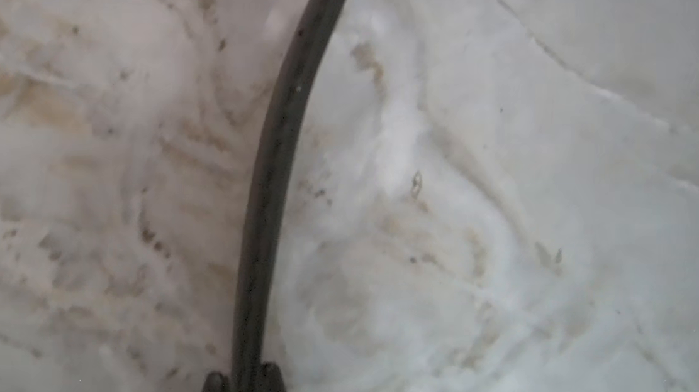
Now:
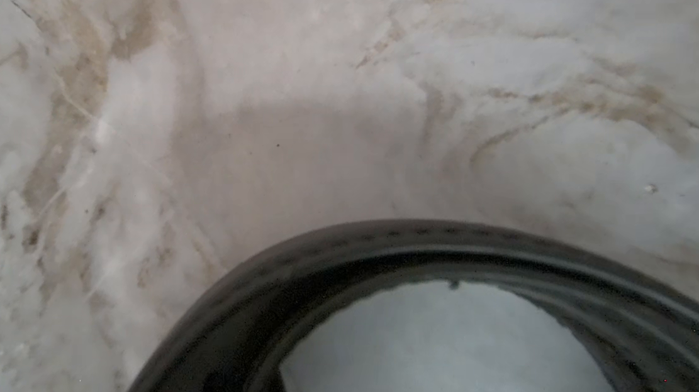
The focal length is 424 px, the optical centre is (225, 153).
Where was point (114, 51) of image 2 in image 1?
out of view
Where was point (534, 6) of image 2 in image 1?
out of view
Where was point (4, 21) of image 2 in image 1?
out of view
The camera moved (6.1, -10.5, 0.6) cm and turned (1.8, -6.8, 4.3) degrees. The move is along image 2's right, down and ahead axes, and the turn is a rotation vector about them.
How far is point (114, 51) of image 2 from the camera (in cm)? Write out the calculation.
Match in image 1: out of view, so can't triangulate
Depth: about 10.6 cm
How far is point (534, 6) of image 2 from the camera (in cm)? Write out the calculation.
Match in image 1: out of view, so can't triangulate
Depth: about 9.5 cm
